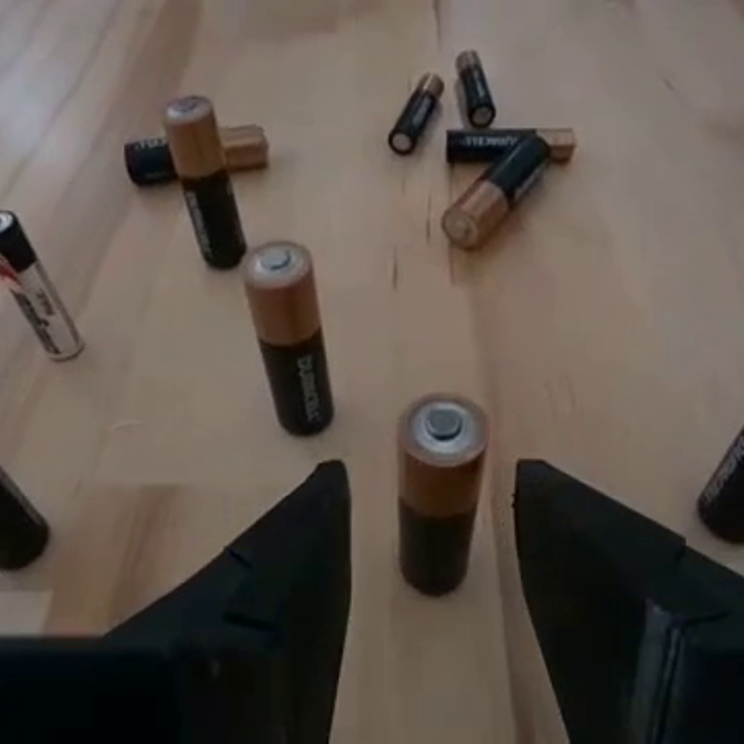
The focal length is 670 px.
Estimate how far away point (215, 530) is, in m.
0.146
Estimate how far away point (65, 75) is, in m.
0.298
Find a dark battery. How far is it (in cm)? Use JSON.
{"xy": [187, 120], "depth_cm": 16.8}
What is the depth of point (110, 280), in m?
0.204
